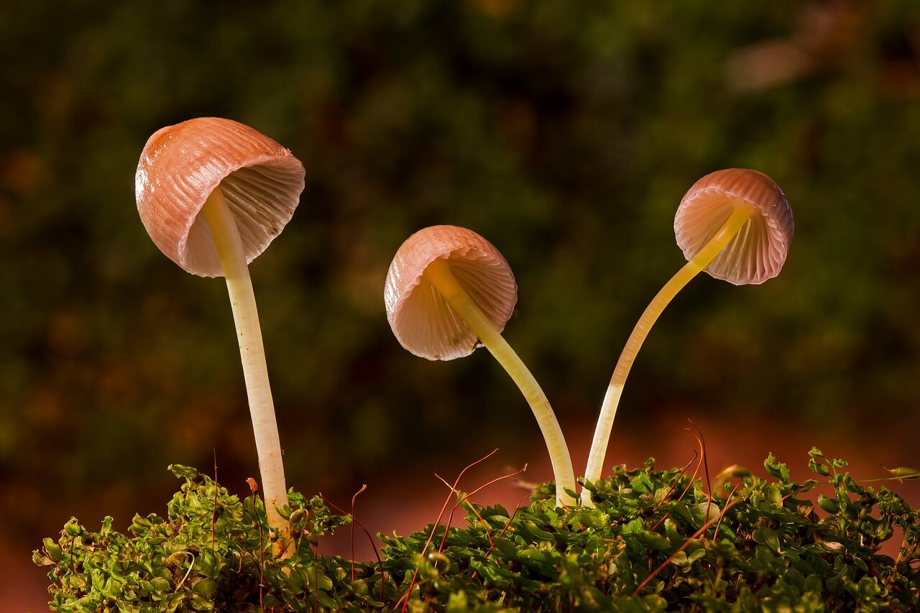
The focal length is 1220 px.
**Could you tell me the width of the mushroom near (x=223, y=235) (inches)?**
Roughly 0.5 in.

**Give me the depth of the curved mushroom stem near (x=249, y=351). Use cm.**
Roughly 11.1 cm.

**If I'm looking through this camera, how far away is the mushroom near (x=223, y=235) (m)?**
Roughly 0.111 m.

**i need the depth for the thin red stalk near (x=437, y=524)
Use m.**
Roughly 0.106 m.

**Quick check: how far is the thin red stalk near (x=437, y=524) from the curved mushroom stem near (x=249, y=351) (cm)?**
Roughly 2.3 cm.

